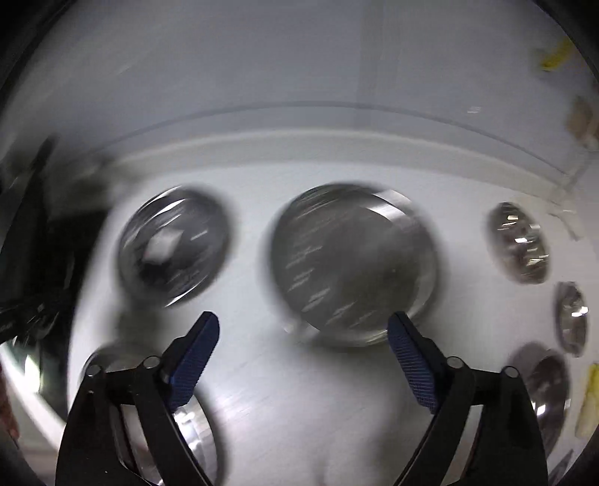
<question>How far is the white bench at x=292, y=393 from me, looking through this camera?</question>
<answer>It's about 228 mm away.</answer>
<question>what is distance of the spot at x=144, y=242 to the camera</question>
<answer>Estimated at 318 mm.</answer>
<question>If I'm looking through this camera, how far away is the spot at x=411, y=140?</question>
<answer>Somewhere near 410 mm.</answer>
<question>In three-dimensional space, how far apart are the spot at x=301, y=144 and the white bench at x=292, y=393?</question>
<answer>About 412 mm apart.</answer>
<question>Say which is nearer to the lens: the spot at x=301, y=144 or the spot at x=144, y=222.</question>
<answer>That's the spot at x=144, y=222.</answer>
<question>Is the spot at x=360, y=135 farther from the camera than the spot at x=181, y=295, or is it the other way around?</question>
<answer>The spot at x=360, y=135 is deeper.</answer>
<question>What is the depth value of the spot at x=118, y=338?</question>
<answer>Depth: 244 mm.</answer>
